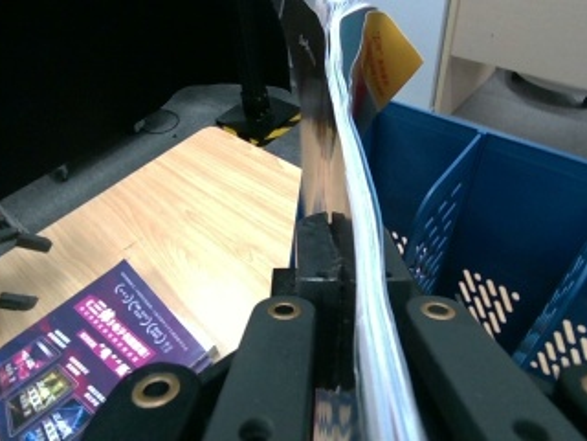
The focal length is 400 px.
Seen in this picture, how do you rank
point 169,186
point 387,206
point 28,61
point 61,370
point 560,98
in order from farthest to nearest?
point 560,98 > point 28,61 > point 169,186 > point 61,370 > point 387,206

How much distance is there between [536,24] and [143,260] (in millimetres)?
1335

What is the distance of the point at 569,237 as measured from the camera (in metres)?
0.257

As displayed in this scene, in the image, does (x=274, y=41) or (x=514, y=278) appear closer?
(x=514, y=278)

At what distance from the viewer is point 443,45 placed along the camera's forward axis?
1429mm

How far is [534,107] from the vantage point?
1.697 m

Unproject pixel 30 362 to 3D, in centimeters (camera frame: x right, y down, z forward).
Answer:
(-29.3, 15.9, 44.6)

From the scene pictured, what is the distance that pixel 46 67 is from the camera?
1405 millimetres

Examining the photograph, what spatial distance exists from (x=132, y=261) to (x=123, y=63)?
1.331 metres

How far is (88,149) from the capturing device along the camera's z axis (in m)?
1.708

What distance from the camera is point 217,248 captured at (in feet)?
1.882

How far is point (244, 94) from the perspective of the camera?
176.6 cm

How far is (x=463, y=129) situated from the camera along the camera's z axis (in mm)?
263

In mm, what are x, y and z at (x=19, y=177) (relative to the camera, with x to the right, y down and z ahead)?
(-1040, -164, 1522)

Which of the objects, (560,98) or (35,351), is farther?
(560,98)

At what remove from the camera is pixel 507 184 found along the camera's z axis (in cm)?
26.5

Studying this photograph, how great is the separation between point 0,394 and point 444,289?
0.474 m

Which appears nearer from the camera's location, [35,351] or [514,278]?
[514,278]

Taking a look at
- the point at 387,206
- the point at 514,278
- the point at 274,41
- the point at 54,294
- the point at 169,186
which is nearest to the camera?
the point at 514,278

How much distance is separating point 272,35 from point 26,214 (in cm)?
120.9

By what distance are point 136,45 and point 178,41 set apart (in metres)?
0.203

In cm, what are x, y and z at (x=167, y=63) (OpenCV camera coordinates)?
(-55.6, -69.7, 177.4)

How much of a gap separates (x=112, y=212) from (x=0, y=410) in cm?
31.6
